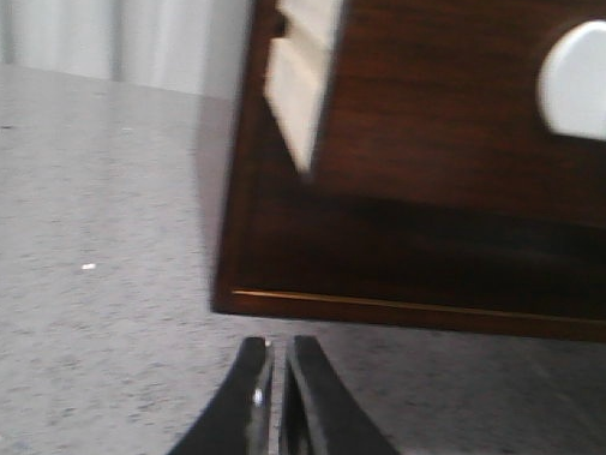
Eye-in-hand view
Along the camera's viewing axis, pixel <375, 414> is 26cm out.
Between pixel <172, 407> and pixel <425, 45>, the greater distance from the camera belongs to pixel <172, 407>.
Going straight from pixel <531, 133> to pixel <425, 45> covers 4cm.
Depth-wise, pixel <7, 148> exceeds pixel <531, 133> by 29cm.
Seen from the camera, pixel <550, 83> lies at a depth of 16cm.
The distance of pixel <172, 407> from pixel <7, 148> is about 31cm.
